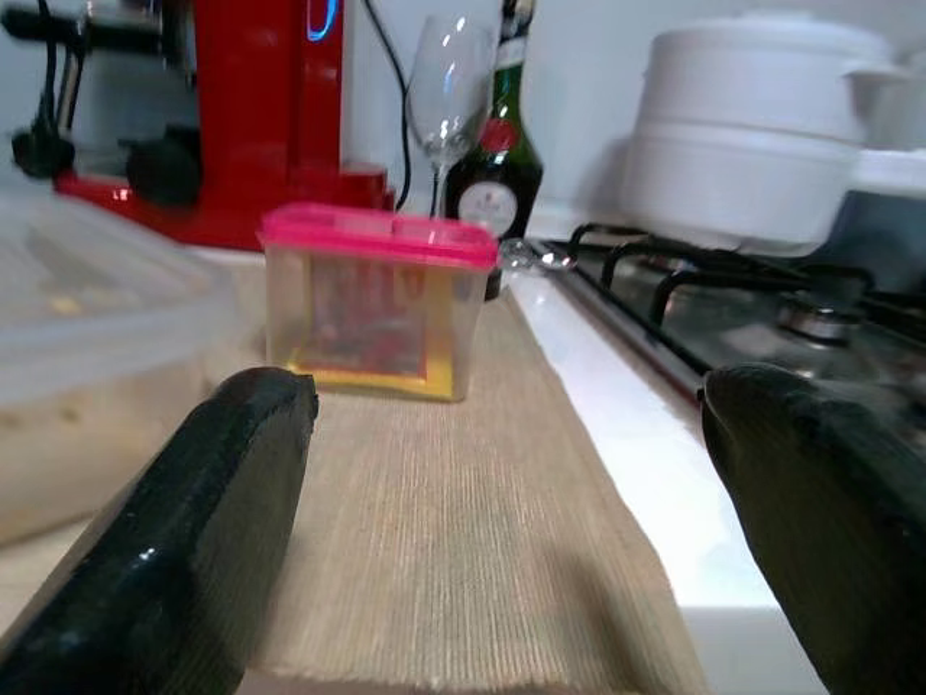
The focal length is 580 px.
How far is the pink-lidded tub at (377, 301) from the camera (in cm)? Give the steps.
Real size: about 8.8 cm
Opposite edges: (266, 289), (477, 313)
Size in the image = sqrt((477 - 266)^2 + (313 - 289)^2) = 212 px
Depth = focal length * real size / size in the image = 580 * 8.8 / 212 = 24.1 cm
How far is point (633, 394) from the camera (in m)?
0.25
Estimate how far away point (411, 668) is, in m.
0.12
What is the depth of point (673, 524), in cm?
16.1
